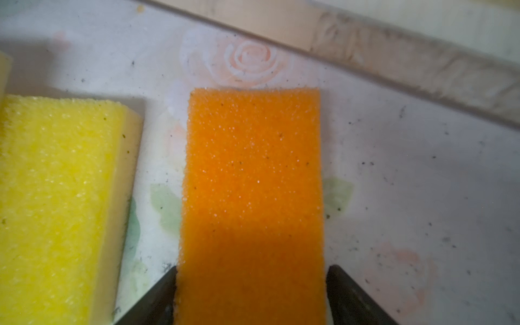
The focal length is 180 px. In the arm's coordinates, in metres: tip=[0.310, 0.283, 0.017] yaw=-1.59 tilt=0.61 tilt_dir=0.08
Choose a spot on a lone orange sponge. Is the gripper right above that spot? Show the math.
Lone orange sponge: pixel (253, 168)
Where the gripper would land: (252, 276)
Offset right in the image ~ 0.001 m
Offset up in the image ~ 0.050 m
Image right, in the arm's axes = (cos(yaw), sin(yaw)) = (cos(-1.59), sin(-1.59)) = (-0.019, -1.000)
Image up, in the arm's axes = (-sin(yaw), cos(yaw)) = (1.000, -0.019)
Move = offset right * image right + offset up * image up = 0.001 * (-0.019, -1.000) + 0.050 * (1.000, -0.019) = (0.050, -0.002) m
Goal = tip + move = (0.310, 0.283) + (0.050, -0.002) = (0.360, 0.281) m
Distance to move = sqrt(0.050**2 + (-0.002)**2) = 0.050 m
Lined up (within 0.02 m)? 0.050 >= 0.02, so no
